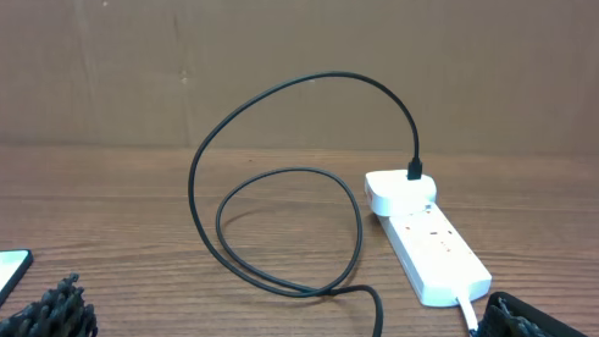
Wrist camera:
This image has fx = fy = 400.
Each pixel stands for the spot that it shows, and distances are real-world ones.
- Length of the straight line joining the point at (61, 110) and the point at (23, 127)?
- approx. 7.8cm
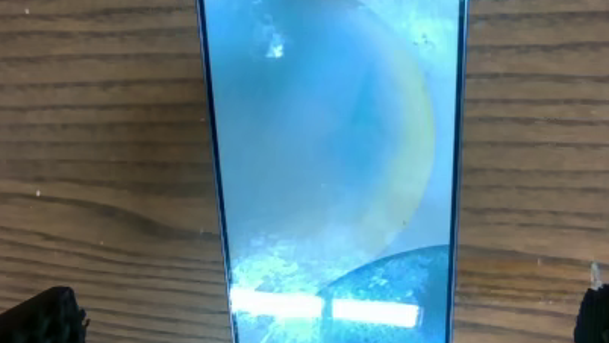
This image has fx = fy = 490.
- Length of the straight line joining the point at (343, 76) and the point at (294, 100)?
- approx. 1.6cm
